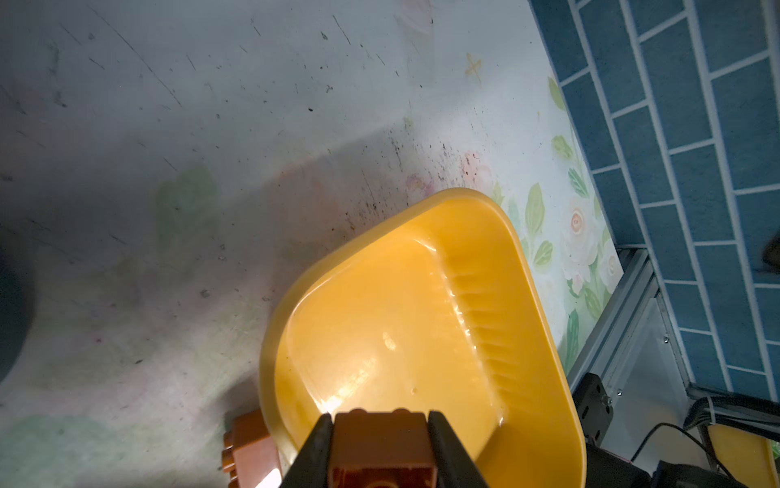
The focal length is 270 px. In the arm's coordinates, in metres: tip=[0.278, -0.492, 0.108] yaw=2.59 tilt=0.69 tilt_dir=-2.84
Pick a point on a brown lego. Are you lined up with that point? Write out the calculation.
Brown lego: pixel (380, 444)
Spot straight below the gripper: (378, 423)
Error right in the image ≈ -0.009 m
Error up in the image ≈ 0.003 m
Image right, in the arm's axes = (cos(yaw), sin(yaw)) = (cos(2.59), sin(2.59)) = (-0.852, 0.524)
Image up, in the arm's axes = (-sin(yaw), cos(yaw)) = (-0.524, -0.852)
Move = error right × image right + error up × image up = -0.009 × (-0.852, 0.524) + 0.003 × (-0.524, -0.852) = (0.006, -0.007) m
New position = tip + move = (0.278, -0.492) + (0.006, -0.007) = (0.284, -0.499) m
Distance to move = √(0.006² + (-0.007)²) = 0.009 m
Lined up (within 0.02 m)? 0.009 < 0.02, so yes
